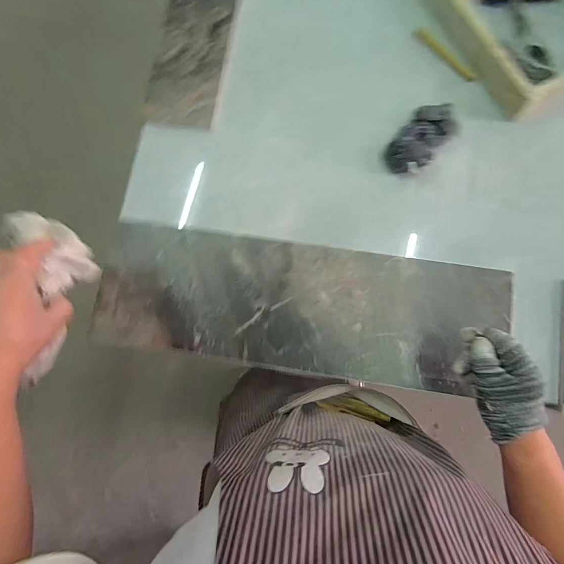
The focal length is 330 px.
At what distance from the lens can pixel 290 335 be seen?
19.46 inches

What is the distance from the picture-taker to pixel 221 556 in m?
0.23

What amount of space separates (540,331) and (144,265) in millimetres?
616

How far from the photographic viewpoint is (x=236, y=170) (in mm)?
553

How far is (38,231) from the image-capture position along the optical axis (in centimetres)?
40.5

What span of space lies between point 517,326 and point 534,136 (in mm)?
303

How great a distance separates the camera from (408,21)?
552 mm

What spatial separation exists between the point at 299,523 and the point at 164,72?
2.201 ft

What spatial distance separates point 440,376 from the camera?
45.5 cm

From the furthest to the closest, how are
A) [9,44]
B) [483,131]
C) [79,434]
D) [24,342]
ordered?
[9,44] → [79,434] → [483,131] → [24,342]

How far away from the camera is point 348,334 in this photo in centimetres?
48.3

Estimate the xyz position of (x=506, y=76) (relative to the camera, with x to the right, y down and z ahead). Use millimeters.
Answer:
(353, -322, 479)

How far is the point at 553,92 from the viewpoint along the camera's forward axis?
0.46 meters

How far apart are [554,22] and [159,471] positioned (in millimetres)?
1695

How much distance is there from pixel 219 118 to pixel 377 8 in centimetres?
34.5

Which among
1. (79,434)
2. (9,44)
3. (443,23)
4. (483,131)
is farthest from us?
(9,44)

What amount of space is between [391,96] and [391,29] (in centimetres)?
13.0

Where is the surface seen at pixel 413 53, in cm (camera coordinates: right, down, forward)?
(22.9, -39.2, 53.9)

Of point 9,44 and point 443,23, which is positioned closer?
point 443,23

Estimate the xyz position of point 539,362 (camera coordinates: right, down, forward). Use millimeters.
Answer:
(387, 120, 457)

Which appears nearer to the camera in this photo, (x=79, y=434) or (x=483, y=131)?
(x=483, y=131)

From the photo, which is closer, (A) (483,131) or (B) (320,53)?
(A) (483,131)

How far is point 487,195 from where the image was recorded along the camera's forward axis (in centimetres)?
48.5
